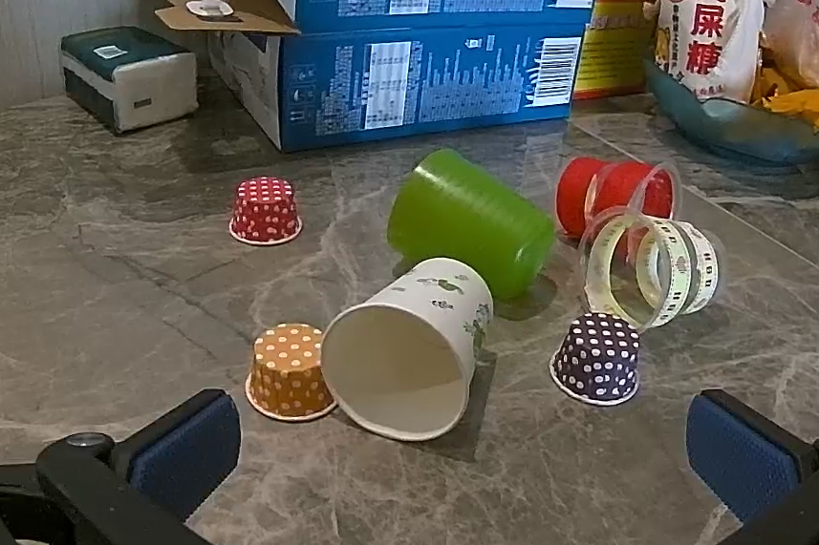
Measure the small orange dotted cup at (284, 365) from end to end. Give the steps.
True span ≈ 4.9 cm
Edges: (277, 325), (294, 422)
Apparent span = √((294 − 277)² + (422 − 325)²) = 98 px
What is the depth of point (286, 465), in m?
0.309
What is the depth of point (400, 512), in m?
0.294
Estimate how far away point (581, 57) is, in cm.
75.9
